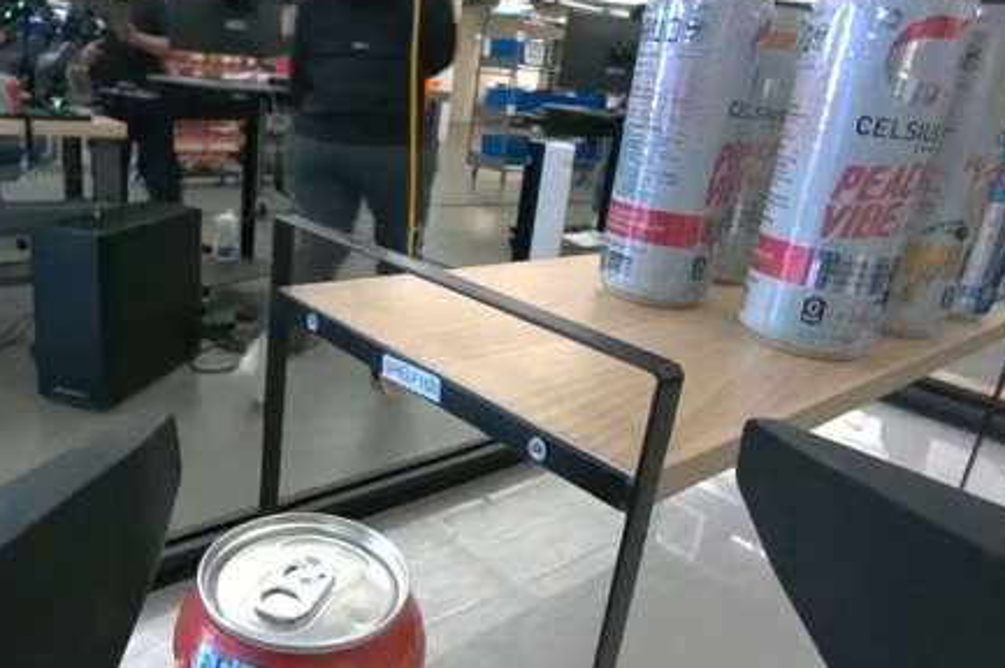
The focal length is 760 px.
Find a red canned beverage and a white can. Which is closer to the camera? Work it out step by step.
Red canned beverage: pixel (298, 648), depth ≈ 17.0 cm
White can: pixel (894, 10), depth ≈ 28.8 cm
Comparison: 17.0 < 28.8
Closer: red canned beverage
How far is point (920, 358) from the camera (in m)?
0.356
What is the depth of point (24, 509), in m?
0.073
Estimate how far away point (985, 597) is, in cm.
6.9
